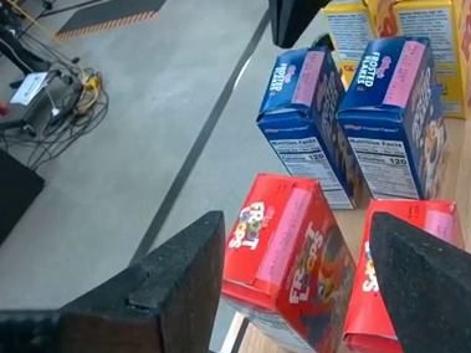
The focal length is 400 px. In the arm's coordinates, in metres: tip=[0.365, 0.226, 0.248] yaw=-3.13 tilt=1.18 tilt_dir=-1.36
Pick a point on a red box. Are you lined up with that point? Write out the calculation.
Red box: at (370, 336)
Spot straight below the gripper: (375, 333)
Gap right in the picture ~ -0.003 m
Gap up in the picture ~ 0.001 m
Picture right, in the arm's axes = (cos(yaw), sin(yaw)) = (cos(-3.13), sin(-3.13)) = (-1.000, -0.012)
Picture up, in the arm's axes = (-sin(yaw), cos(yaw)) = (0.012, -1.000)
Move = gap right * picture right + gap up * picture up = -0.003 * (-1.000, -0.012) + 0.001 * (0.012, -1.000) = (0.003, -0.001) m
Goal = tip + move = (0.365, 0.226) + (0.003, -0.001) = (0.368, 0.225) m
Length of the move = sqrt(0.003**2 + (-0.001)**2) = 0.003 m
Lined up (within 0.02 m)? 0.003 < 0.02, so yes
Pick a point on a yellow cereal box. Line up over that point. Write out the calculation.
Yellow cereal box: at (359, 9)
Spot straight below the gripper: (375, 333)
Gap right in the picture ~ 0.038 m (as if seen from straight overhead; perspective puts the point's pixel left of the landing spot)
Gap up in the picture ~ 0.237 m
Picture right, in the arm's axes = (cos(yaw), sin(yaw)) = (cos(-3.13), sin(-3.13)) = (-1.000, -0.012)
Picture up, in the arm's axes = (-sin(yaw), cos(yaw)) = (0.012, -1.000)
Move = gap right * picture right + gap up * picture up = 0.038 * (-1.000, -0.012) + 0.237 * (0.012, -1.000) = (-0.035, -0.237) m
Goal = tip + move = (0.365, 0.226) + (-0.035, -0.237) = (0.330, -0.011) m
Length of the move = sqrt((-0.035)**2 + (-0.237)**2) = 0.240 m
Lined up before the move (within 0.02 m)? 0.240 >= 0.02, so no
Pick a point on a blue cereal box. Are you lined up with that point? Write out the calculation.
Blue cereal box: at (389, 110)
Spot straight below the gripper: (375, 333)
Gap right in the picture ~ 0.033 m
Gap up in the picture ~ 0.119 m
Picture right, in the arm's axes = (cos(yaw), sin(yaw)) = (cos(-3.13), sin(-3.13)) = (-1.000, -0.012)
Picture up, in the arm's axes = (-sin(yaw), cos(yaw)) = (0.012, -1.000)
Move = gap right * picture right + gap up * picture up = 0.033 * (-1.000, -0.012) + 0.119 * (0.012, -1.000) = (-0.032, -0.119) m
Goal = tip + move = (0.365, 0.226) + (-0.032, -0.119) = (0.333, 0.107) m
Length of the move = sqrt((-0.032)**2 + (-0.119)**2) = 0.123 m
Lined up (within 0.02 m)? 0.123 >= 0.02, so no
